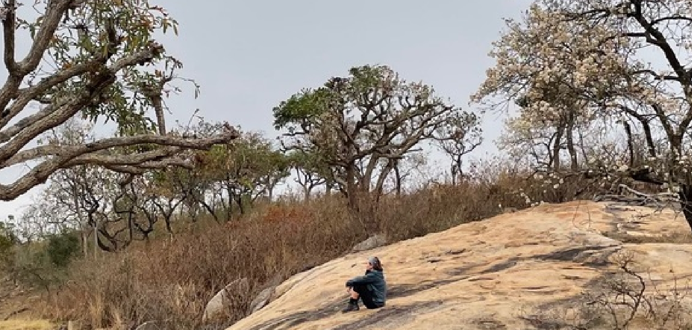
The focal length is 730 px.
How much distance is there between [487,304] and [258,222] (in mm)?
9402

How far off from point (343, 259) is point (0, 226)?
18314mm

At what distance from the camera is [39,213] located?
3287 cm

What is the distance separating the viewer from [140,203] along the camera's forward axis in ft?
82.3

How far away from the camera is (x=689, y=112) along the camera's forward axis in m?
5.82

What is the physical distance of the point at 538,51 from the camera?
7437 millimetres

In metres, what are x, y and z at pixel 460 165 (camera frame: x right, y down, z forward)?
(3.58, 0.01, 25.24)

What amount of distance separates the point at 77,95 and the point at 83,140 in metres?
0.55

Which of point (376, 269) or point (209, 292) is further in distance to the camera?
point (209, 292)

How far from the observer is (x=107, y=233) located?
2541cm

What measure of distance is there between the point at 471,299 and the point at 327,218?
26.5 ft

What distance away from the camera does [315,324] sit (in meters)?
7.41

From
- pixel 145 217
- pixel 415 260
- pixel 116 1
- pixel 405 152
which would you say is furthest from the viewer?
pixel 145 217

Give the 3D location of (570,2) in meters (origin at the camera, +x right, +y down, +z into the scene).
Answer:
(2.11, -1.58, 7.68)

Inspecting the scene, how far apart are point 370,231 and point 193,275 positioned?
11.0 feet

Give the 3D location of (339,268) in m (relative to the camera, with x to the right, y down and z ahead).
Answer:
(-0.14, 1.42, 10.19)

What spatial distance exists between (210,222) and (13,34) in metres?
15.5

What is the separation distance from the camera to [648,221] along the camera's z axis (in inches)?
409

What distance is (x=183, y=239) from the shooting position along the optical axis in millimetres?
15207

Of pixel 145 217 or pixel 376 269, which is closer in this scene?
pixel 376 269

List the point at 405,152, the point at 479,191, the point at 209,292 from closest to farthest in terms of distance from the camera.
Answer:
the point at 209,292 < the point at 479,191 < the point at 405,152

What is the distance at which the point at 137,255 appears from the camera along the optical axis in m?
15.2
